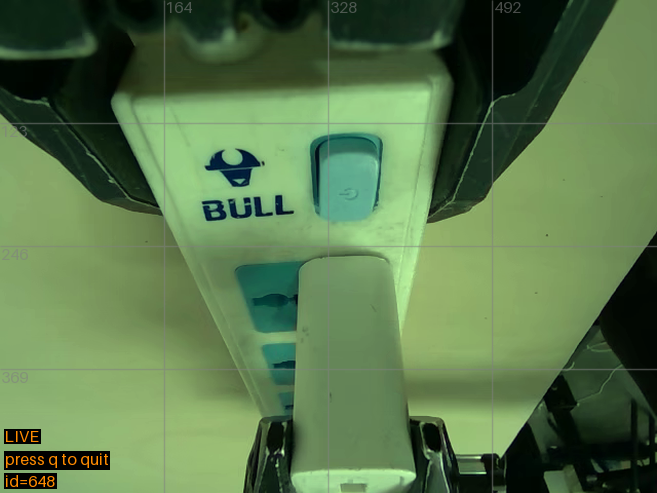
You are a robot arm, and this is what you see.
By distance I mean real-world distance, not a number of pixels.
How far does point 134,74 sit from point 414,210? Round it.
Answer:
About 6 cm.
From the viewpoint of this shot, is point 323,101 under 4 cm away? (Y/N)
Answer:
N
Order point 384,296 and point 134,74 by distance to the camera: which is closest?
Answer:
That's point 134,74.
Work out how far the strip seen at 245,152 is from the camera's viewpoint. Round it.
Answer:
Estimated at 7 cm.
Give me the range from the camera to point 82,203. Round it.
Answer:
Around 13 cm.
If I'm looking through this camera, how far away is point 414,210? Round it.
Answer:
8 cm, roughly.
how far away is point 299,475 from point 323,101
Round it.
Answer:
It comes to 6 cm.
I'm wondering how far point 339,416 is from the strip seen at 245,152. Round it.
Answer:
Approximately 5 cm.
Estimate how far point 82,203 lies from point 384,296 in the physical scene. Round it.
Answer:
The distance is about 10 cm.
